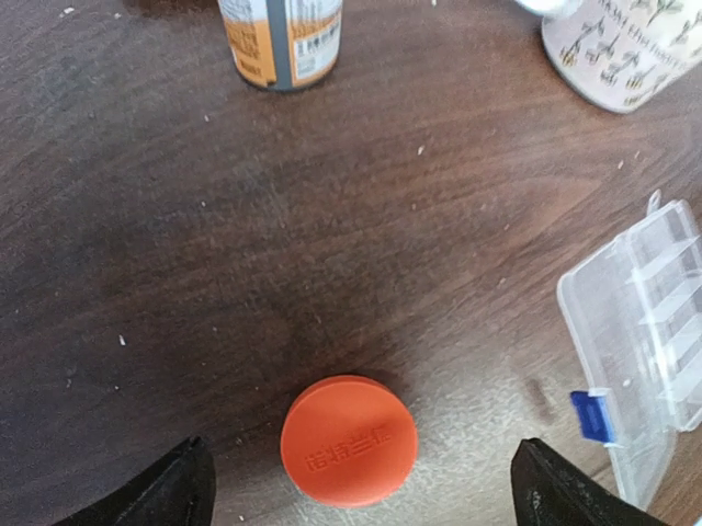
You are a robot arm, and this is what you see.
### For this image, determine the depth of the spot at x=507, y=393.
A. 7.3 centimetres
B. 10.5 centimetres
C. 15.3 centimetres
C

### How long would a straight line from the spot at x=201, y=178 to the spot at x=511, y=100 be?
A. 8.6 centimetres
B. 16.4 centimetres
B

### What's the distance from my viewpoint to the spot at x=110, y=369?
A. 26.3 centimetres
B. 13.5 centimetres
B

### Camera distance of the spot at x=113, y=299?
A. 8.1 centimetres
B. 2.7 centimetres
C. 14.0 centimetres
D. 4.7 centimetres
C

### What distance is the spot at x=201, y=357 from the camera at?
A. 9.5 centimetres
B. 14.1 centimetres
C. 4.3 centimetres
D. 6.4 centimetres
B

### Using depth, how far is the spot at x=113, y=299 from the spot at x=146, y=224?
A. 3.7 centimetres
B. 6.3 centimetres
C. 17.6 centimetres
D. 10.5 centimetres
A

